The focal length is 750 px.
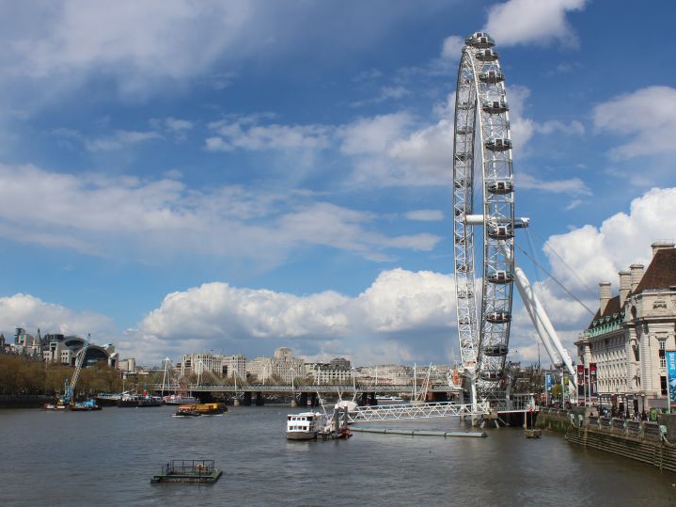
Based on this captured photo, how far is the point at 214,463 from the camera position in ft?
184

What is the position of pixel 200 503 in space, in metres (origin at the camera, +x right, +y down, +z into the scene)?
(-7.16, 13.06, 39.47)

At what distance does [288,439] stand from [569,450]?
93.3 feet

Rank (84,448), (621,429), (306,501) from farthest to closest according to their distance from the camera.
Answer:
(84,448) > (621,429) > (306,501)

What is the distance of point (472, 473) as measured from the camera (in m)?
49.8

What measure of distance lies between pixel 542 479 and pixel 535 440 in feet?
93.8

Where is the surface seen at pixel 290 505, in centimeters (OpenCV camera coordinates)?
(-248, 1306, 3901)

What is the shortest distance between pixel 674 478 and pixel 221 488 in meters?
26.5

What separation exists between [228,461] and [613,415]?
3391cm

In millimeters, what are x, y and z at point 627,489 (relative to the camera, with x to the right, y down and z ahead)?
(15958, 13004, 40883)

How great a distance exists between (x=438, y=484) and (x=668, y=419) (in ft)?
49.3

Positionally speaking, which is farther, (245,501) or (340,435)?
(340,435)

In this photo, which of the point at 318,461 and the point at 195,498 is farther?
the point at 318,461

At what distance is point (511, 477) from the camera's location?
157 ft

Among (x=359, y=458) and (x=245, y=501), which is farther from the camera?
(x=359, y=458)

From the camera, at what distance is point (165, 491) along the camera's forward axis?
142ft

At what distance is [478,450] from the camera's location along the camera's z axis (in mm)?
65700

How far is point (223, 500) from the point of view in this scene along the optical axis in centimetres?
4028

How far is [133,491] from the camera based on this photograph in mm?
43397

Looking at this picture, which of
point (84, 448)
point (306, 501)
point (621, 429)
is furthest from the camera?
point (84, 448)

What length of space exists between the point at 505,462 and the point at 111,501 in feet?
96.0

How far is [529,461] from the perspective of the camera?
56065 millimetres

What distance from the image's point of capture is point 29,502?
131ft
